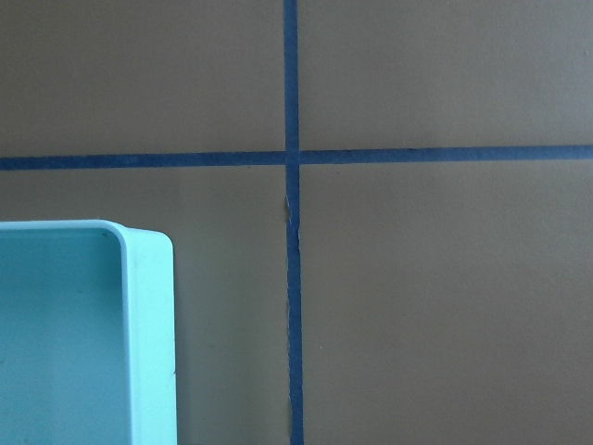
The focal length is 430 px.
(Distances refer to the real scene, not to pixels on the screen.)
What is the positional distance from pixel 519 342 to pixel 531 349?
1.1 cm

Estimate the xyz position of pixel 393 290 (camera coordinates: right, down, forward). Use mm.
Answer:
(71, 52, 319)

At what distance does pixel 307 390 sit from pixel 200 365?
0.08 m

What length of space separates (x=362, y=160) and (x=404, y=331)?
0.13 metres

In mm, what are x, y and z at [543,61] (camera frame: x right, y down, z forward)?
(182, -118, 316)

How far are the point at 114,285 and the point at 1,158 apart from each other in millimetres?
129

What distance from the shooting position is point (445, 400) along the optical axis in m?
0.32

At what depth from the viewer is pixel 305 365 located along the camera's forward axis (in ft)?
1.05

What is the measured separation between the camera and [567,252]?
1.039ft

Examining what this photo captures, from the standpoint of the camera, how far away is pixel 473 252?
31.8 cm

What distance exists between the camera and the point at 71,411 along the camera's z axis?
1.045 feet

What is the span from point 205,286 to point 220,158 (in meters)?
0.10

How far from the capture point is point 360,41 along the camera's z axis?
318 millimetres

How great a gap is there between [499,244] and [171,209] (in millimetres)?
245

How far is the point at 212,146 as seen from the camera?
320 millimetres

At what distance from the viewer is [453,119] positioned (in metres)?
0.32

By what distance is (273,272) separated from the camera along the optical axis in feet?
1.05

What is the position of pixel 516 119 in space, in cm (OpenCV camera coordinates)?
(16.2, -7.5, 31.7)
